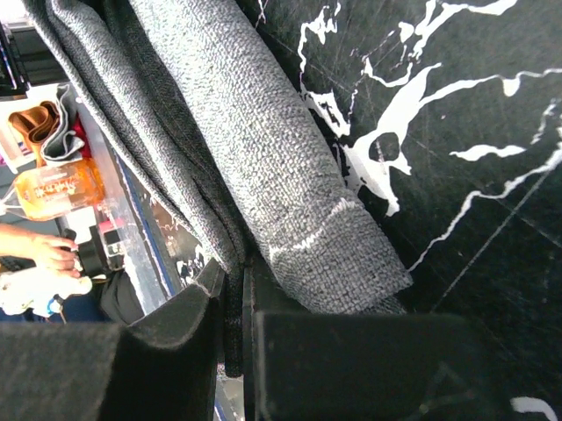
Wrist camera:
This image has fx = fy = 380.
Using depth, how far is the surface at (x=303, y=167) from the surface at (x=306, y=225)? (Unit: m) Leave out the unit.
0.014

Give me the range from the camera to the surface at (x=306, y=225). (Unit: m) Leave out the unit.
0.092

Taking depth into account, what's the distance between the surface at (x=239, y=124) and the surface at (x=504, y=318)? (Unit: m) Leave out the unit.
0.072

I want to know how far the surface at (x=303, y=167) is from the camera. (Unit: m) Leave out the unit.
0.093

Determine the distance from the surface at (x=438, y=174) to the surface at (x=363, y=67). (Unit: m) Leave out the unit.
0.028

The surface at (x=438, y=174) vs the surface at (x=239, y=124), which is nearer the lens?
surface at (x=438, y=174)

please estimate depth for the surface at (x=504, y=318)
(Unit: m) Leave out the unit.
0.074

Checking: how far is the surface at (x=363, y=67) from my camera right now? (Unit: m) Leave out the unit.
0.084

